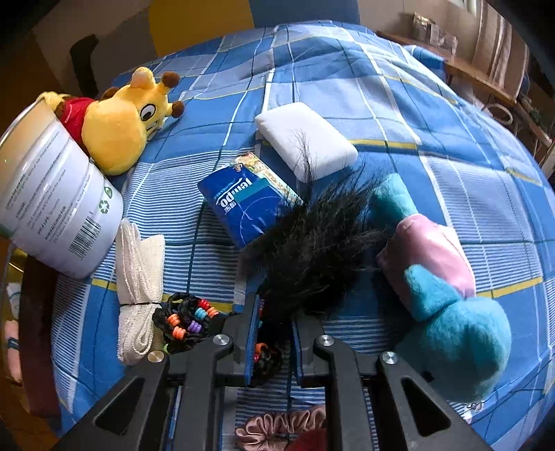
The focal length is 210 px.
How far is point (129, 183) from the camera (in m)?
0.21
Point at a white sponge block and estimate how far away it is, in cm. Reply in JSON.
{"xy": [291, 127], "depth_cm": 16.7}
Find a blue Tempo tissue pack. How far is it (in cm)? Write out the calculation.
Pixel: (245, 193)
Endpoints: (217, 216), (277, 175)
Size in pixels = sqrt((277 - 217)**2 + (216 - 175)**2) = 73 px
True size ~ 5.0 cm
Distance from the camera = focal length * true size / size in pixels = 210 * 5.0 / 73 = 14.4 cm
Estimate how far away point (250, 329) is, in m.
0.09
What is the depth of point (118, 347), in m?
0.11
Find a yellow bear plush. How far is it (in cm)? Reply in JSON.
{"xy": [112, 127], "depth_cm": 15.2}
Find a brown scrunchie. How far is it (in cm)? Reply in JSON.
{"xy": [266, 425], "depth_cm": 8.1}
